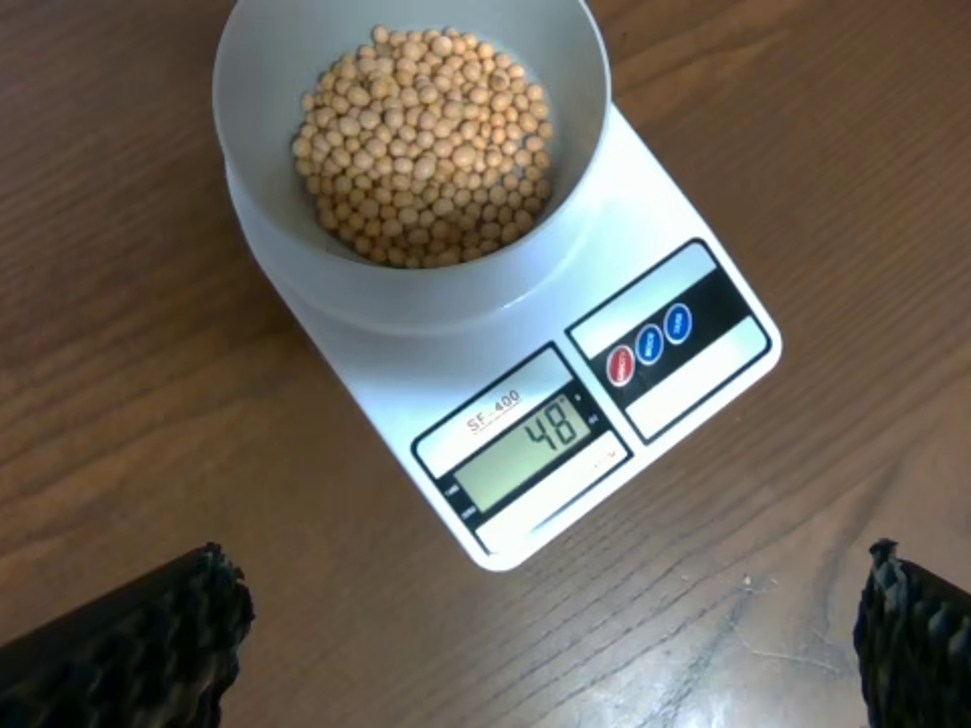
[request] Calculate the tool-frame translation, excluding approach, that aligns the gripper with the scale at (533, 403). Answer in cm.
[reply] left by 0.9 cm / down by 5.1 cm
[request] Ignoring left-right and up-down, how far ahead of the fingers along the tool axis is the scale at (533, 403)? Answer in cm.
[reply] 14.7 cm
